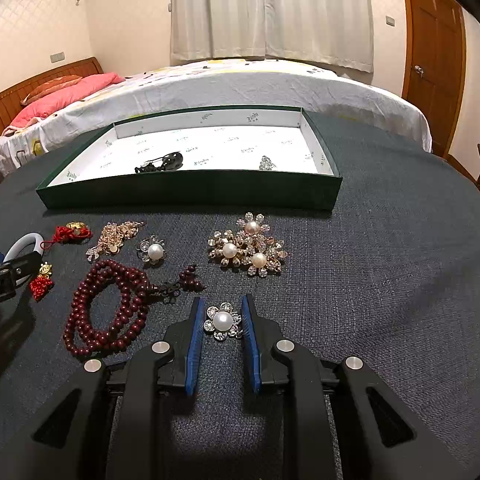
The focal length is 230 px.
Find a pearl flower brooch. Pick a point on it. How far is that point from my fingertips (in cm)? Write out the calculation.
Where the fingertips would meet: pixel (225, 309), depth ≈ 12.9 cm
Pearl flower brooch: pixel (245, 247), depth ≈ 14.4 cm
Ahead = object depth - fingertip depth = 14.4 - 12.9 = 1.5 cm
Right of the fingertips ≈ 1.3 cm
Down from the fingertips ≈ -3.6 cm
Total distance = √(ahead² + right² + down²) = √(1.5² + 1.3² + (-3.6)²) = 4.1 cm
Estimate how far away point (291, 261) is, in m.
0.145
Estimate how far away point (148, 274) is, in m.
0.148
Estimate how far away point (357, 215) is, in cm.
16.9
